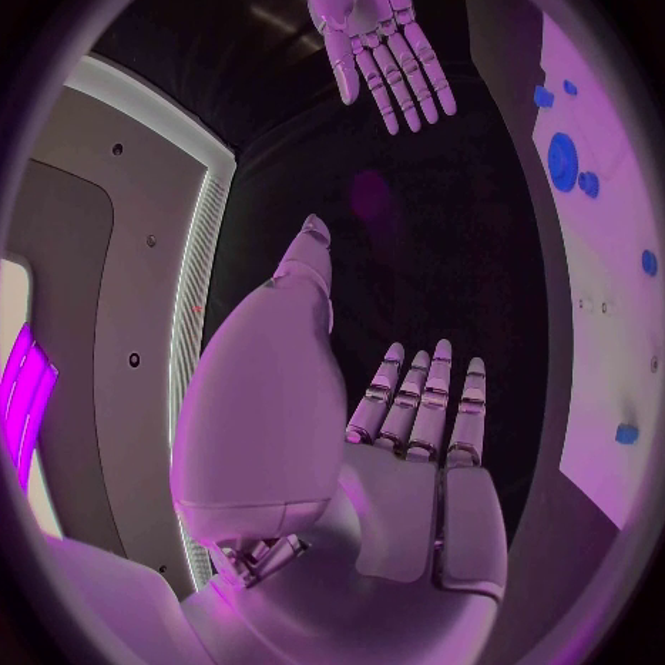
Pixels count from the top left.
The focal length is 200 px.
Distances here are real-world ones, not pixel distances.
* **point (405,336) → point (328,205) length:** 524mm
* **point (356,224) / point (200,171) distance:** 1501mm
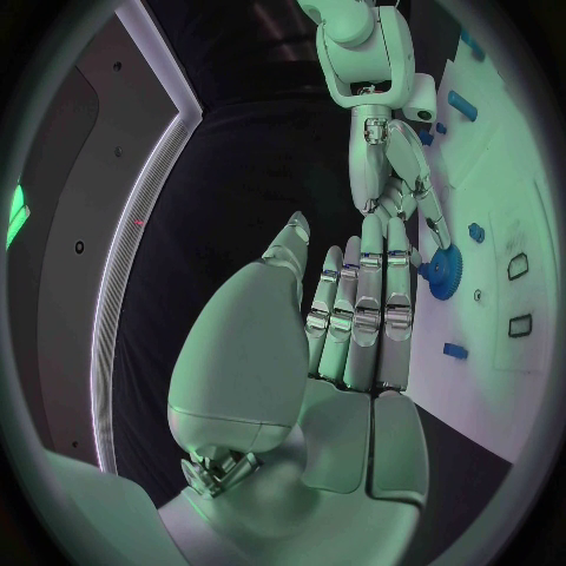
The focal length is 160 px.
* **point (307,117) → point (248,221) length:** 688mm
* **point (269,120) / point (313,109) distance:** 303mm
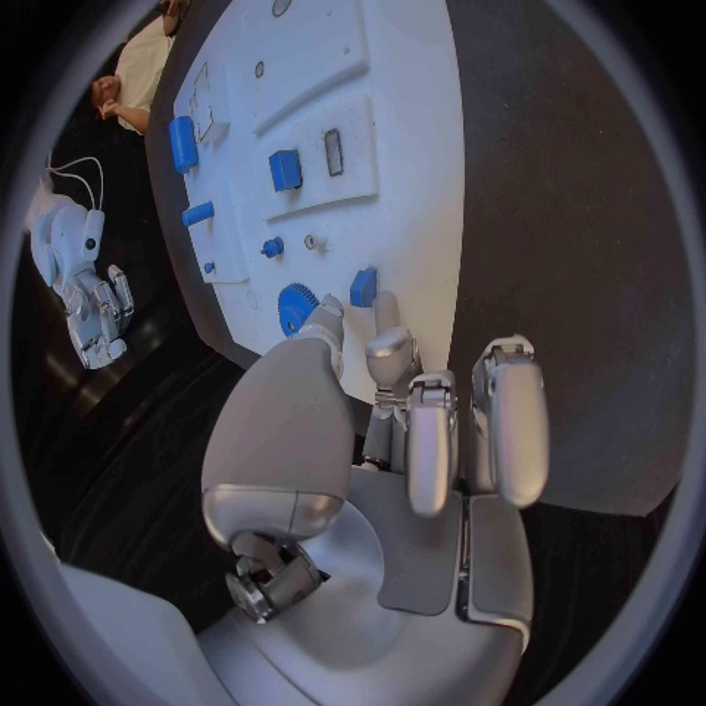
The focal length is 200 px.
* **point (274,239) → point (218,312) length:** 270mm
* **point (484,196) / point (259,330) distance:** 292mm
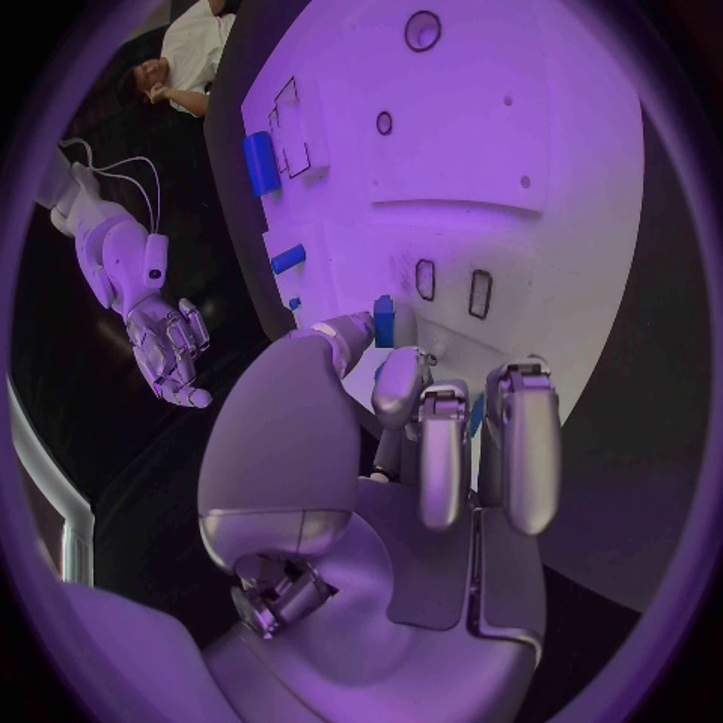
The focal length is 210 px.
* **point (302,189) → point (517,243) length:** 200mm
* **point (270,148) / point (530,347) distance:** 285mm
